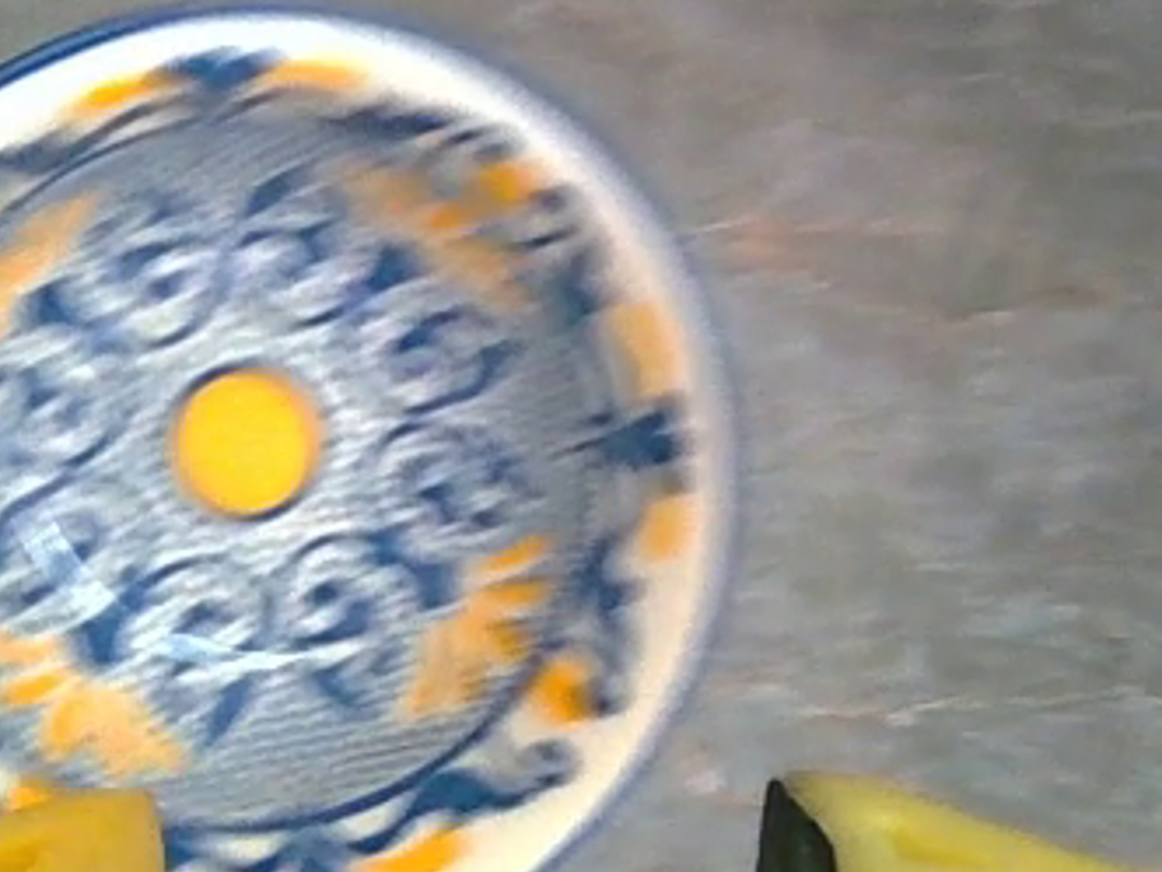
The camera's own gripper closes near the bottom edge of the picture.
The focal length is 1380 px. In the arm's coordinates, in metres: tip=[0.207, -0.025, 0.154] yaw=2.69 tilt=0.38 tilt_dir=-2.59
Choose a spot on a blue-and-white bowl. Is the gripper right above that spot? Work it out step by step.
Blue-and-white bowl: at (243, 485)
Spot straight below the gripper: (298, 469)
Error right in the image ≈ -0.008 m
Error up in the image ≈ -0.002 m
Image right, in the arm's axes = (cos(yaw), sin(yaw)) = (cos(2.69), sin(2.69)) = (-0.900, 0.436)
Image up, in the arm's axes = (-sin(yaw), cos(yaw)) = (-0.436, -0.900)
Move = error right · image right + error up · image up = -0.008 · (-0.900, 0.436) + (-0.002) · (-0.436, -0.900) = (0.008, -0.002) m
Goal = tip + move = (0.207, -0.025) + (0.008, -0.002) = (0.215, -0.027) m
Length of the move = √(0.008² + (-0.002)²) = 0.008 m
Lined up (within 0.02 m)? 0.008 < 0.02, so yes
